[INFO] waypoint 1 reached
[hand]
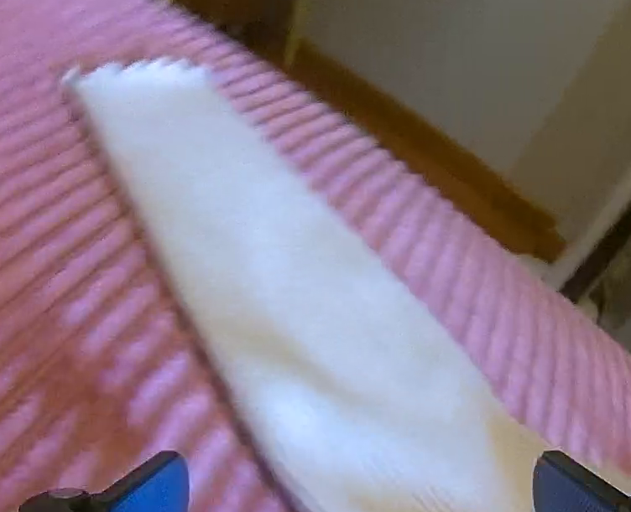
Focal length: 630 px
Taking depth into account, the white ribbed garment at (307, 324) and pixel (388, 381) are 1.3 inches apart.
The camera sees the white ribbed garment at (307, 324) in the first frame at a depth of 8.5 inches.
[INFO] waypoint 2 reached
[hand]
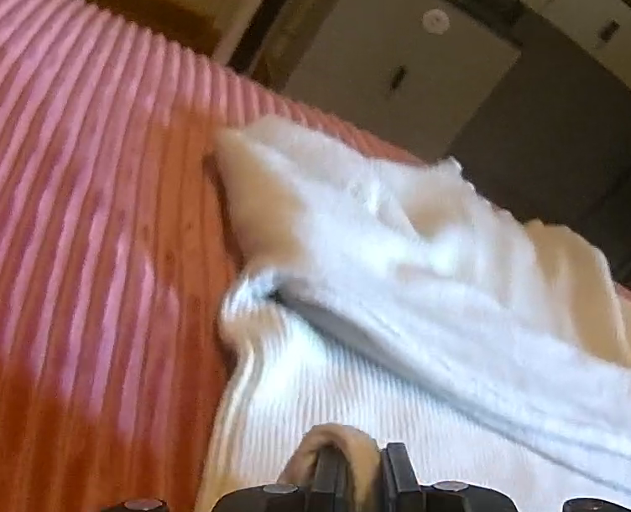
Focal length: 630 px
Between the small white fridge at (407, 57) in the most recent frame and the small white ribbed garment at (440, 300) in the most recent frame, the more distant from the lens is the small white fridge.
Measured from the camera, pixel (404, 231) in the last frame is 14.0 inches away.
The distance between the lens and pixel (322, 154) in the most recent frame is 13.9 inches.
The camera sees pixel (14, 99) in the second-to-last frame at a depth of 10.2 inches.
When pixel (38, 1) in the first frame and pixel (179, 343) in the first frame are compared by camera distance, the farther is pixel (38, 1) in the first frame.
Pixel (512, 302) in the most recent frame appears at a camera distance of 15.4 inches.
